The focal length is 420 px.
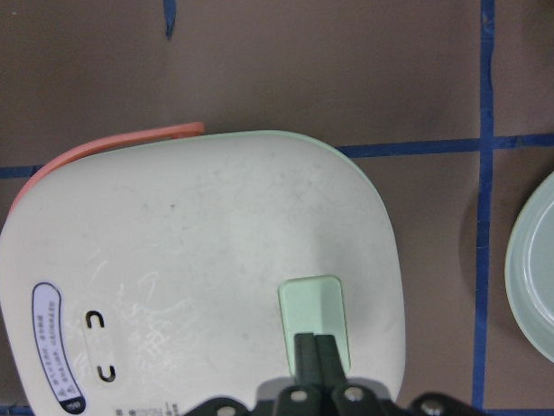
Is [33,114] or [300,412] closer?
[300,412]

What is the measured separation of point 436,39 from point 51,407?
338 mm

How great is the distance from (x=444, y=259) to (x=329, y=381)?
0.836 feet

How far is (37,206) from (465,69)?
0.989 feet

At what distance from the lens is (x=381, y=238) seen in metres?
0.173

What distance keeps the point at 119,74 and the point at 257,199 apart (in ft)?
0.799

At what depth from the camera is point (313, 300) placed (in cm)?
17.1

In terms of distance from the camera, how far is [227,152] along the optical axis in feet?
0.566

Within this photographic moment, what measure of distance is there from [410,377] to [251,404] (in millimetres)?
239

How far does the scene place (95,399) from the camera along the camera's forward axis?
190 millimetres

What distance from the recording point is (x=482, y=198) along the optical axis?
0.334m

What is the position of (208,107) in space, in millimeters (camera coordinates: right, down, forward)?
(-56, -83, 345)

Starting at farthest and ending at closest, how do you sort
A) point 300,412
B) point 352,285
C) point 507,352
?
point 507,352 > point 352,285 > point 300,412

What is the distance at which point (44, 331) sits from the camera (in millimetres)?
186

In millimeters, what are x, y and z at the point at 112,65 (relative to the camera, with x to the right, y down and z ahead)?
(-136, -118, 347)

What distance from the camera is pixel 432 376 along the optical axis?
1.206 feet

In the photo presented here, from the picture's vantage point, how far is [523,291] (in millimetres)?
326

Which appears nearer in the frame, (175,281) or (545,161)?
(175,281)

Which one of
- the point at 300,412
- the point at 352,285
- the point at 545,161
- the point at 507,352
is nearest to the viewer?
the point at 300,412

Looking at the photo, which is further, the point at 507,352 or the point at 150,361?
the point at 507,352

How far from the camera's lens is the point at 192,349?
179 mm

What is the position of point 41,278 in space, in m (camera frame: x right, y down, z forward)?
(-0.101, 0.030, 0.182)

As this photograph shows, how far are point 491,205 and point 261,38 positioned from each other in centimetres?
22.8
